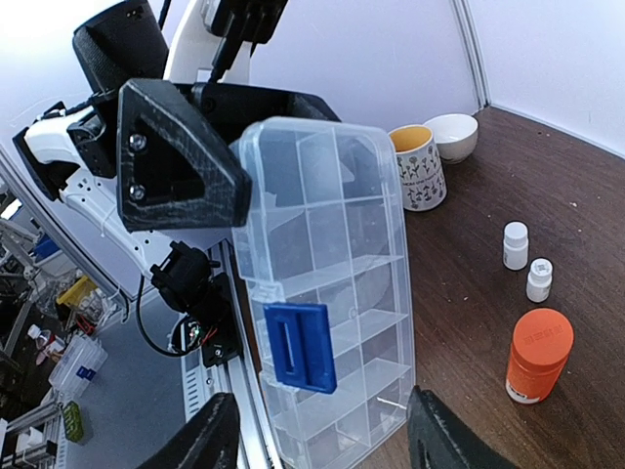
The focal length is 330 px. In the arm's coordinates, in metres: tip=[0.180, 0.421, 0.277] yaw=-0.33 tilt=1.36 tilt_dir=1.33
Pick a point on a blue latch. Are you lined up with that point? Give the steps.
Blue latch: at (298, 327)
Where the gripper would land if lowered vertically: (336, 421)
Error right in the image ~ 0.006 m (measured parallel to the ground, though from here the point appears left of the landing spot)
Error up in the image ~ 0.011 m
Image right, in the arm's axes = (cos(yaw), sin(yaw)) = (cos(-0.33), sin(-0.33)) = (0.946, -0.324)
Image up, in the arm's axes = (-sin(yaw), cos(yaw)) = (0.324, 0.946)
Move = error right * image right + error up * image up = 0.006 * (0.946, -0.324) + 0.011 * (0.324, 0.946) = (0.009, 0.008) m
Target = tip + move = (0.180, 0.421) + (0.009, 0.008) = (0.189, 0.429) m
Distance to move = sqrt(0.009**2 + 0.008**2) = 0.012 m
Lined up (within 0.02 m)? 0.012 < 0.02, so yes
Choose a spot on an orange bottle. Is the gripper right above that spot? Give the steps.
Orange bottle: at (543, 334)
Where the gripper would land if lowered vertically: (336, 421)
Error right in the image ~ 0.126 m
Error up in the image ~ 0.078 m
Image right, in the arm's axes = (cos(yaw), sin(yaw)) = (cos(-0.33), sin(-0.33)) = (0.946, -0.324)
Image up, in the arm's axes = (-sin(yaw), cos(yaw)) = (0.324, 0.946)
Move = error right * image right + error up * image up = 0.126 * (0.946, -0.324) + 0.078 * (0.324, 0.946) = (0.144, 0.033) m
Target = tip + move = (0.180, 0.421) + (0.144, 0.033) = (0.324, 0.454) m
Distance to move = sqrt(0.144**2 + 0.033**2) = 0.148 m
Lined up (within 0.02 m)? 0.148 >= 0.02, so no
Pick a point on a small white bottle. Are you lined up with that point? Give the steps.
Small white bottle: at (515, 232)
Where the gripper would land if lowered vertically: (336, 421)
Error right in the image ~ 0.174 m
Error up in the image ~ 0.236 m
Image right, in the arm's axes = (cos(yaw), sin(yaw)) = (cos(-0.33), sin(-0.33)) = (0.946, -0.324)
Image up, in the arm's axes = (-sin(yaw), cos(yaw)) = (0.324, 0.946)
Move = error right * image right + error up * image up = 0.174 * (0.946, -0.324) + 0.236 * (0.324, 0.946) = (0.241, 0.167) m
Target = tip + move = (0.180, 0.421) + (0.241, 0.167) = (0.421, 0.588) m
Distance to move = sqrt(0.241**2 + 0.167**2) = 0.293 m
Lined up (within 0.02 m)? 0.293 >= 0.02, so no
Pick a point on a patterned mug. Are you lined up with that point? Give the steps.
Patterned mug: at (424, 188)
Where the gripper would land if lowered vertically: (336, 421)
Error right in the image ~ 0.095 m
Error up in the image ~ 0.391 m
Image right, in the arm's axes = (cos(yaw), sin(yaw)) = (cos(-0.33), sin(-0.33)) = (0.946, -0.324)
Image up, in the arm's axes = (-sin(yaw), cos(yaw)) = (0.324, 0.946)
Move = error right * image right + error up * image up = 0.095 * (0.946, -0.324) + 0.391 * (0.324, 0.946) = (0.217, 0.339) m
Target = tip + move = (0.180, 0.421) + (0.217, 0.339) = (0.397, 0.760) m
Distance to move = sqrt(0.217**2 + 0.339**2) = 0.403 m
Lined up (within 0.02 m)? 0.403 >= 0.02, so no
